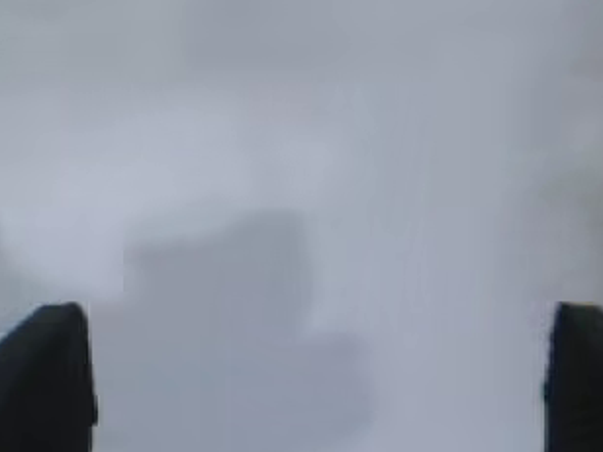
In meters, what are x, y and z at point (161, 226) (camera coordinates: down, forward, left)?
(0.000, 0.207, 0.028)

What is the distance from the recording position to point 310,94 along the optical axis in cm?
21.7

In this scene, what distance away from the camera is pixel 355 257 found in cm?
22.0

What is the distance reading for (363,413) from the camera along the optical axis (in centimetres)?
22.1

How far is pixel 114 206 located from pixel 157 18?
3.9 cm

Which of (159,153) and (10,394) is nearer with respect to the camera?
(10,394)

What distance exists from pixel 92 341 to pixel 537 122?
0.366 feet

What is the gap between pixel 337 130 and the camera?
0.718 ft

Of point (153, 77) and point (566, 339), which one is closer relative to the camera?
point (566, 339)

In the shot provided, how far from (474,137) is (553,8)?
0.125ft

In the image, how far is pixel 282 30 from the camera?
215 millimetres

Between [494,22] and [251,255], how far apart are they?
7.9 cm

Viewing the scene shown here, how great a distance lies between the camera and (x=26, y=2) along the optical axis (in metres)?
0.20

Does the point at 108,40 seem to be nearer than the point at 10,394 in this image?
No

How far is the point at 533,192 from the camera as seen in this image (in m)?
0.23

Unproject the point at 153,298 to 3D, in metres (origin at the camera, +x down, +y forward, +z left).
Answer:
(0.014, 0.206, 0.030)

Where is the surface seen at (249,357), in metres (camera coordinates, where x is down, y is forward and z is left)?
(0.027, 0.213, 0.011)

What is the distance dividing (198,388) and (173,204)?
3.8 cm

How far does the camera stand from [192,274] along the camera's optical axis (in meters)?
0.21

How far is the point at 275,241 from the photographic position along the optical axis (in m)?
0.21

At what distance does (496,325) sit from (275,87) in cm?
7.4
